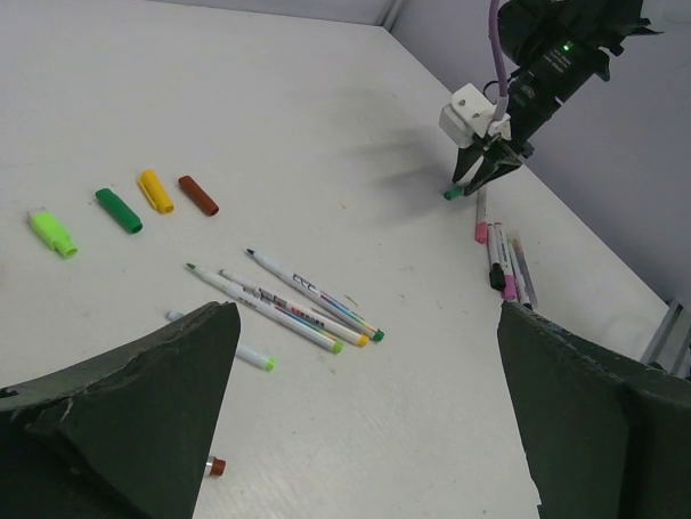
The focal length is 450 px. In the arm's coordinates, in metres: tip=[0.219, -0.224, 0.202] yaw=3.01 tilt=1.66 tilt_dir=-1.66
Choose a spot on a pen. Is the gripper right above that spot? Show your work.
Pen: pixel (285, 274)
Going straight down, the gripper lands at: (234, 481)
Gap right in the picture ≈ 0.005 m
Gap up in the picture ≈ 0.160 m
Picture right, in the arm's axes = (cos(yaw), sin(yaw)) = (cos(3.01), sin(3.01)) = (-0.991, 0.131)
Picture up, in the arm's axes = (-sin(yaw), cos(yaw)) = (-0.131, -0.991)
Move = gap right × picture right + gap up × picture up = 0.005 × (-0.991, 0.131) + 0.160 × (-0.131, -0.991) = (-0.026, -0.158) m
Target = tip + move = (0.219, -0.224) + (-0.026, -0.158) = (0.193, -0.382) m
Distance to move = √((-0.026)² + (-0.158)²) = 0.160 m
Lined up (within 0.02 m)? 0.160 ≥ 0.02, so no
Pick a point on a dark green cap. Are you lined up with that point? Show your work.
Dark green cap: pixel (125, 217)
Going straight down, the gripper lands at: (234, 481)
Gap right in the picture ≈ -0.123 m
Gap up in the picture ≈ 0.164 m
Picture right, in the arm's axes = (cos(yaw), sin(yaw)) = (cos(3.01), sin(3.01)) = (-0.991, 0.131)
Picture up, in the arm's axes = (-sin(yaw), cos(yaw)) = (-0.131, -0.991)
Move = gap right × picture right + gap up × picture up = -0.123 × (-0.991, 0.131) + 0.164 × (-0.131, -0.991) = (0.100, -0.179) m
Target = tip + move = (0.219, -0.224) + (0.100, -0.179) = (0.319, -0.403) m
Distance to move = √(0.100² + (-0.179)²) = 0.205 m
Lined up (within 0.02 m)? 0.205 ≥ 0.02, so no
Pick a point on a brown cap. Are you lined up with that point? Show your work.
Brown cap: pixel (188, 185)
Going straight down, the gripper lands at: (234, 481)
Gap right in the picture ≈ -0.093 m
Gap up in the picture ≈ 0.221 m
Picture right, in the arm's axes = (cos(yaw), sin(yaw)) = (cos(3.01), sin(3.01)) = (-0.991, 0.131)
Picture up, in the arm's axes = (-sin(yaw), cos(yaw)) = (-0.131, -0.991)
Move = gap right × picture right + gap up × picture up = -0.093 × (-0.991, 0.131) + 0.221 × (-0.131, -0.991) = (0.063, -0.231) m
Target = tip + move = (0.219, -0.224) + (0.063, -0.231) = (0.282, -0.455) m
Distance to move = √(0.063² + (-0.231)²) = 0.239 m
Lined up (within 0.02 m)? 0.239 ≥ 0.02, so no
